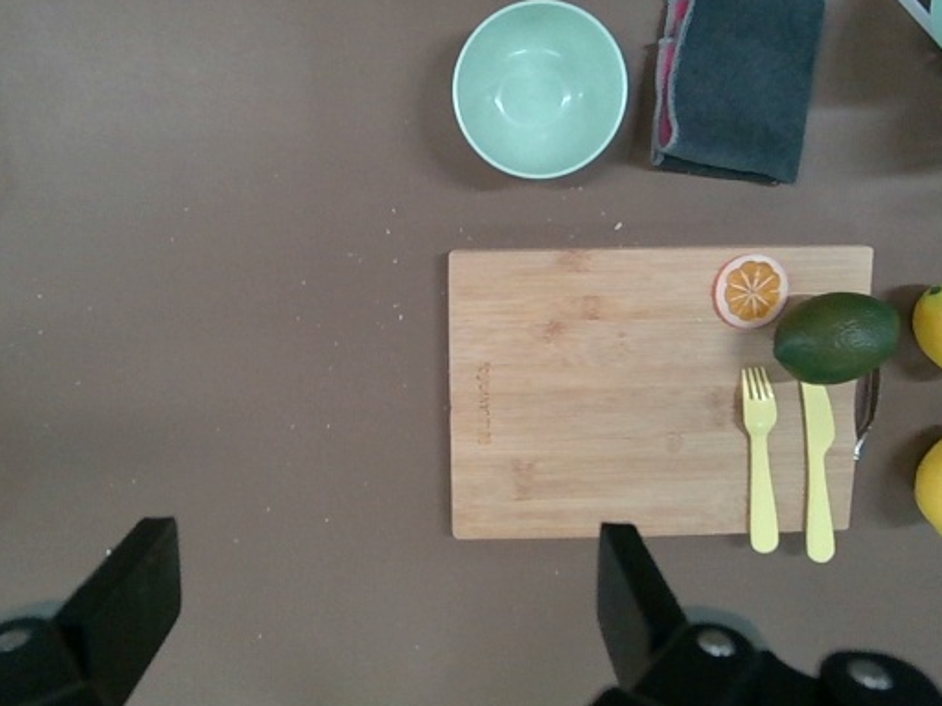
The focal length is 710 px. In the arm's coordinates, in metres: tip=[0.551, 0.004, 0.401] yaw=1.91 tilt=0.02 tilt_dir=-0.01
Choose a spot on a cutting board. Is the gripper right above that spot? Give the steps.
Cutting board: at (595, 359)
Spot straight below the gripper: (427, 287)
Gap right in the picture ≈ 0.131 m
Gap up in the picture ≈ -0.057 m
Picture right, in the arm's axes = (cos(yaw), sin(yaw)) = (cos(1.91), sin(1.91)) = (-0.333, 0.943)
Picture up, in the arm's axes = (-sin(yaw), cos(yaw)) = (-0.943, -0.333)
Move = gap right × picture right + gap up × picture up = 0.131 × (-0.333, 0.943) + (-0.057) × (-0.943, -0.333) = (0.010, 0.143) m
Target = tip + move = (0.551, 0.004) + (0.010, 0.143) = (0.561, 0.147) m
Distance to move = √(0.010² + 0.143²) = 0.143 m
Lined up (within 0.02 m)? 0.143 ≥ 0.02, so no
